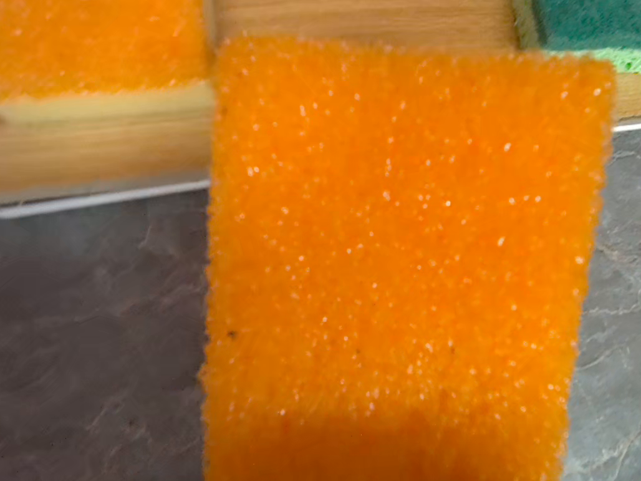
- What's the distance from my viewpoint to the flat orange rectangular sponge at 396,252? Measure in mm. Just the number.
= 71
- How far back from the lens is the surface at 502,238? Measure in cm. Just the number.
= 6.8
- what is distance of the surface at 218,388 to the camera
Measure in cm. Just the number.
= 7.6
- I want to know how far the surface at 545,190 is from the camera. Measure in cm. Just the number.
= 6.6
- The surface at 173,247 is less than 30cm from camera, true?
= Yes.
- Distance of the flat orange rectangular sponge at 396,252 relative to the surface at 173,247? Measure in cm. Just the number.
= 11.6
